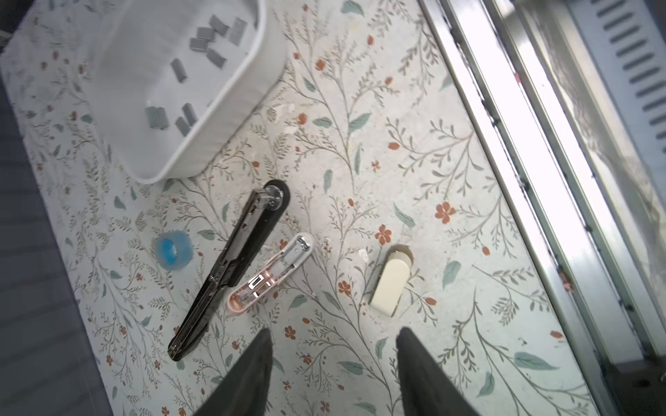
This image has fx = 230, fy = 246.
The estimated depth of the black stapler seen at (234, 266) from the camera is 293 millimeters.
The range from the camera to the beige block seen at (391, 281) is 214 millimeters.
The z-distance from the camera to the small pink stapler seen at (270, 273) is 269 millimeters.
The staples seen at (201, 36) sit 300 millimeters from the camera.
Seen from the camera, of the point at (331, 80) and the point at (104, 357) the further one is the point at (104, 357).
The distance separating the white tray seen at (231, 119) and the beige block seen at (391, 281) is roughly 238 millimeters.
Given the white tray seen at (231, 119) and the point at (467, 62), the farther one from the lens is the white tray seen at (231, 119).
